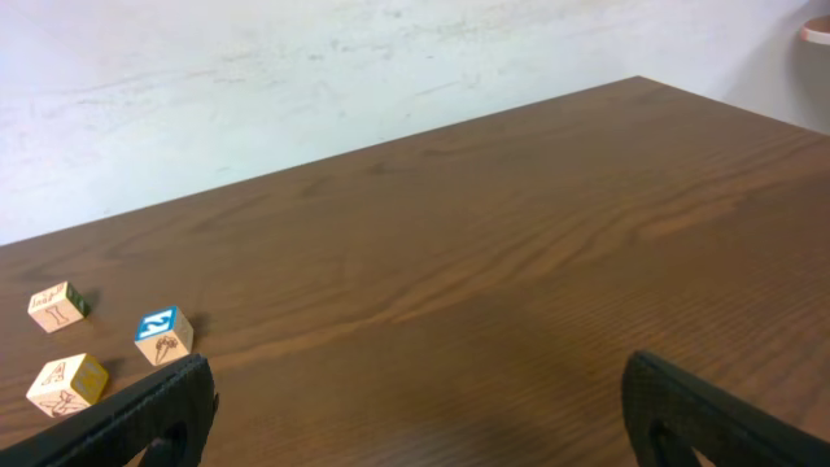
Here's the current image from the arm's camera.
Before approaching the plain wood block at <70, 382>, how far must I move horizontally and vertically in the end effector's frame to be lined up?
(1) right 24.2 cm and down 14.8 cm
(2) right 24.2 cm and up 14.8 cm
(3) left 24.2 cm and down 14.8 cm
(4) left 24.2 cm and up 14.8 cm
(3)
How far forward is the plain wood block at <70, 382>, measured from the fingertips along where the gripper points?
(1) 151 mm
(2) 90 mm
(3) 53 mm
(1)
